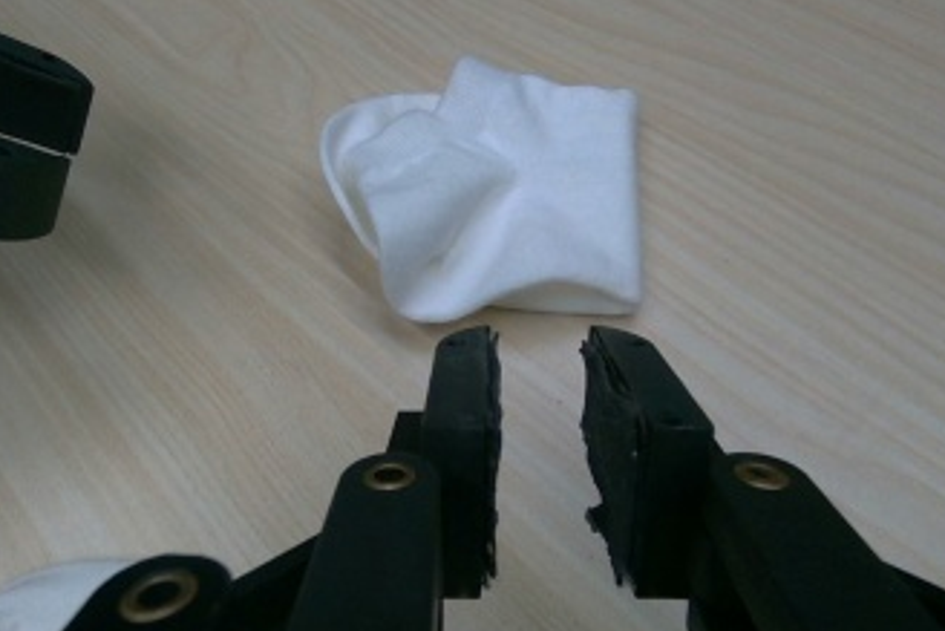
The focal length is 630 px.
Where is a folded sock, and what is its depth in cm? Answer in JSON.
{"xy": [496, 191], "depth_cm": 17.7}
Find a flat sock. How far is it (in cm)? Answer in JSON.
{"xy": [12, 612], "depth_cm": 13.9}
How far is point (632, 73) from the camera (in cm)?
22.5
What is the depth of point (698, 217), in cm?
19.4
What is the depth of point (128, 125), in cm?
21.9
